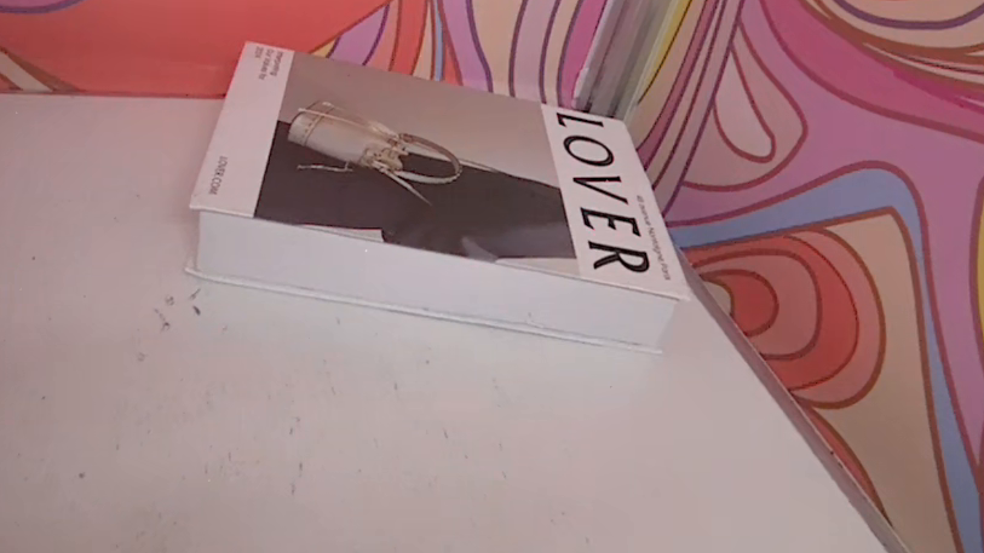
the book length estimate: 0.27m
